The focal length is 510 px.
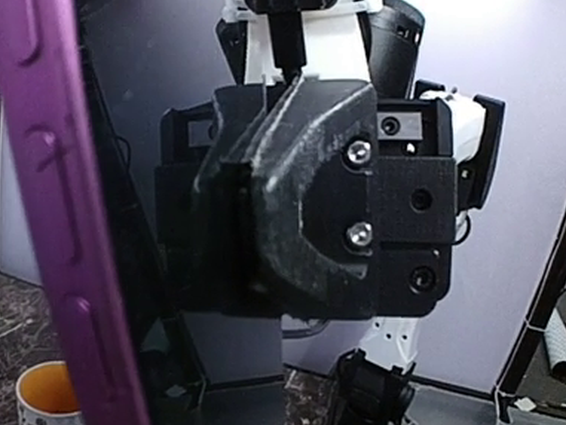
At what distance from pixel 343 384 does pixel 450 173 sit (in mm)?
467

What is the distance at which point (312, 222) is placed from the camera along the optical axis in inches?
5.21

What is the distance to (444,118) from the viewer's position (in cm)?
15.5

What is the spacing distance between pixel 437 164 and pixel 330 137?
2.32 inches

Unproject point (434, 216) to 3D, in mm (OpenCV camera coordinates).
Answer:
(47, 1, 156)

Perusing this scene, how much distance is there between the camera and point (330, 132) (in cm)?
11.0

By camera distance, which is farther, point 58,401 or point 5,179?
point 5,179

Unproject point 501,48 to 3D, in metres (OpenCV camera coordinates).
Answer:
(0.312, -0.235, 0.660)

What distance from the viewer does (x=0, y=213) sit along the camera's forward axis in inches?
36.01

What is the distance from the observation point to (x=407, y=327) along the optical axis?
0.539 metres

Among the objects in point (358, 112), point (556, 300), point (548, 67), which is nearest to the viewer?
point (358, 112)

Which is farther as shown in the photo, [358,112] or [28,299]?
[28,299]

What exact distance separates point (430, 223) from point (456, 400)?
2.368 feet

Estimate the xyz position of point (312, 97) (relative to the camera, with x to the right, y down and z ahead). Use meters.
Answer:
(0.007, -0.027, 0.118)

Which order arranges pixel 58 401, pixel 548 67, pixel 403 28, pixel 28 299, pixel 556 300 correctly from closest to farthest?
pixel 403 28 < pixel 58 401 < pixel 548 67 < pixel 556 300 < pixel 28 299

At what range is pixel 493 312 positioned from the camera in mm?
761

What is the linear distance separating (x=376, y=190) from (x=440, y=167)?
0.032m

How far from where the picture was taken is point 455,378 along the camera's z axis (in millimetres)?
803

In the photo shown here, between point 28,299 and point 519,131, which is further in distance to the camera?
point 28,299

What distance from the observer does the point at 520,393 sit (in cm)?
79.8

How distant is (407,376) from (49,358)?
0.488m

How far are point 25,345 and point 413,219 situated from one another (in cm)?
68.6

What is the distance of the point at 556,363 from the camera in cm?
257.9
